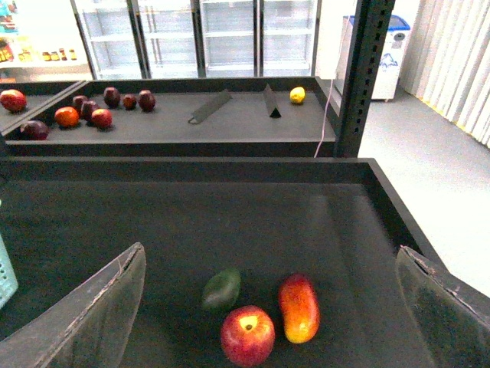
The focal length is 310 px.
### Is the dark green fruit @ (223,289)'s pixel column index in the image higher than the red-orange-yellow mango's?
No.

### Suppose the robot spins its wrist half a turn around the camera's viewing axis. Would the dark green fruit @ (223,289) then appear right or left of the red-orange-yellow mango?
Right.

